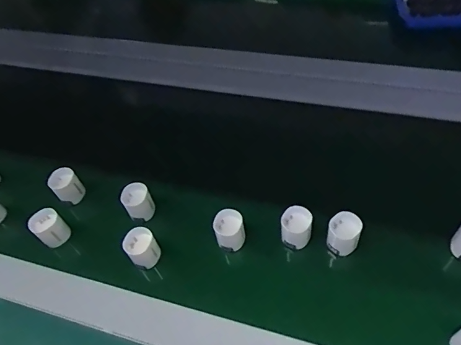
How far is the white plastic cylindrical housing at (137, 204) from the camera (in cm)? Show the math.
Edge pixels: (128, 183), (147, 221)
True size ≈ 4.7 cm
Size in pixels = √((147 - 128)² + (221 - 183)²) = 42 px
Focal length ≈ 400 px
Distance = focal length · true size / size in pixels = 400 · 4.7 / 42 = 44.8 cm
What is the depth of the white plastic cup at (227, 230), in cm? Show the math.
Edge pixels: (229, 208), (229, 251)
True size ≈ 4.5 cm
Size in pixels = 251 - 208 = 43 px
Distance = focal length · true size / size in pixels = 400 · 4.5 / 43 = 41.9 cm
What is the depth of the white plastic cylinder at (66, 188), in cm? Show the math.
Edge pixels: (54, 170), (80, 201)
True size ≈ 4.8 cm
Size in pixels = √((80 - 54)² + (201 - 170)²) = 40 px
Distance = focal length · true size / size in pixels = 400 · 4.8 / 40 = 48.0 cm
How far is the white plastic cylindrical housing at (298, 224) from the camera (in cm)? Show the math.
Edge pixels: (296, 205), (296, 250)
True size ≈ 4.6 cm
Size in pixels = 250 - 205 = 45 px
Distance = focal length · true size / size in pixels = 400 · 4.6 / 45 = 40.9 cm
